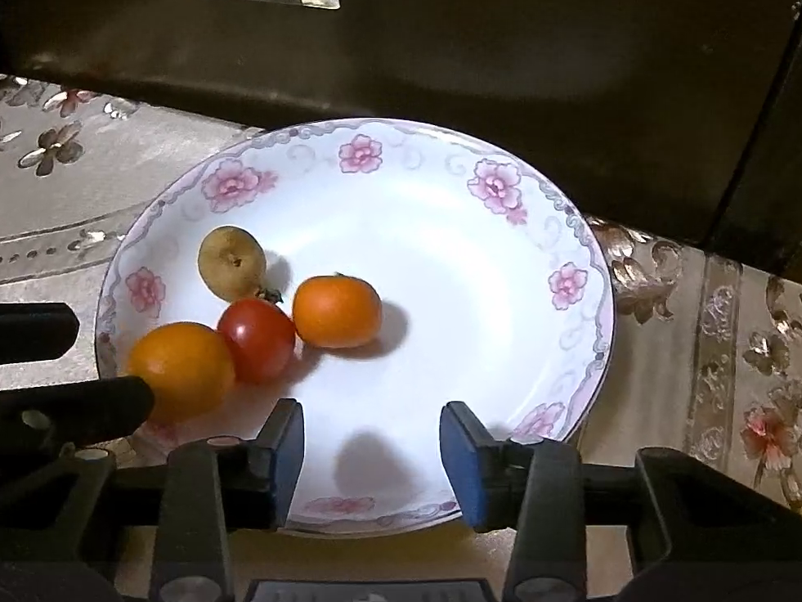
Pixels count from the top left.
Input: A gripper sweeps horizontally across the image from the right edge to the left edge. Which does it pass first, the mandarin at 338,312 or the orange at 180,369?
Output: The mandarin.
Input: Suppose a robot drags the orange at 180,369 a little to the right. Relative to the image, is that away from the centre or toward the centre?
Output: Toward the centre.
